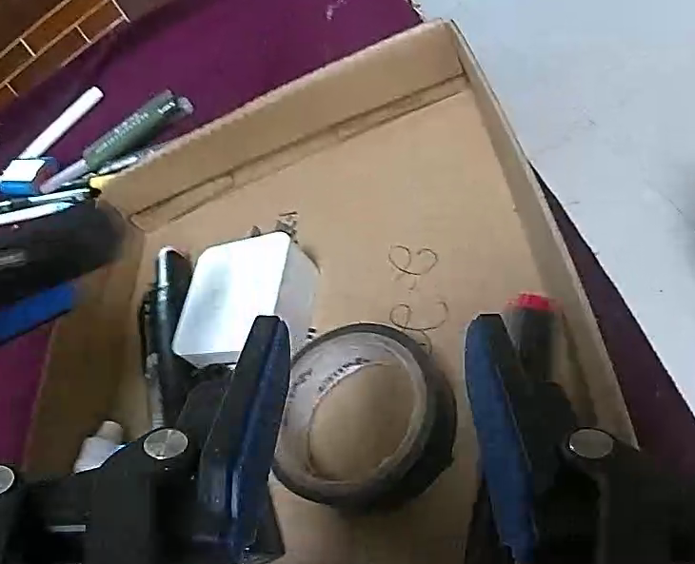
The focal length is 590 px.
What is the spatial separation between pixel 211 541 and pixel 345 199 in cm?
19.1

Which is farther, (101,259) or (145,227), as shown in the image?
(145,227)

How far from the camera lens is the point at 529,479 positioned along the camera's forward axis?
79 millimetres

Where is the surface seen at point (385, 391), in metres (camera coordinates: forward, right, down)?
(0.189, 0.012, 0.036)

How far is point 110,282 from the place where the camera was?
28.1 cm

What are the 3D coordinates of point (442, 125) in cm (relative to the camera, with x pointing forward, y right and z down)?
(24.7, 4.1, -6.8)

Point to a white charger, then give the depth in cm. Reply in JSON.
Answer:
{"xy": [238, 301], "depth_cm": 20.9}

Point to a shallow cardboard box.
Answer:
(511,158)

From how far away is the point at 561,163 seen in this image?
45.72 inches

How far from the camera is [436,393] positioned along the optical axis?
16.1cm

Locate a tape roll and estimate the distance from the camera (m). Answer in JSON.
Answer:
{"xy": [367, 415], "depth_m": 0.187}

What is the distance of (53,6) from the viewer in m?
0.962

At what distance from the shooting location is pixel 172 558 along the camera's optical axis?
0.071 metres

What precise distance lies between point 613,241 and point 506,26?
0.816m

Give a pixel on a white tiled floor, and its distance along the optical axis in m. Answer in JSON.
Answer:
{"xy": [605, 1], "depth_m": 1.386}

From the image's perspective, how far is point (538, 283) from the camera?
0.184m

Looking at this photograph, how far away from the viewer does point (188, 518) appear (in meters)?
0.076

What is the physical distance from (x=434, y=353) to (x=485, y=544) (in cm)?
6.9

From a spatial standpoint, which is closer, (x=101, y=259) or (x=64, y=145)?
(x=101, y=259)

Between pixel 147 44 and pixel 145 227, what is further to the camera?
pixel 147 44

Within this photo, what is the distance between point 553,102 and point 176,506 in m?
1.368
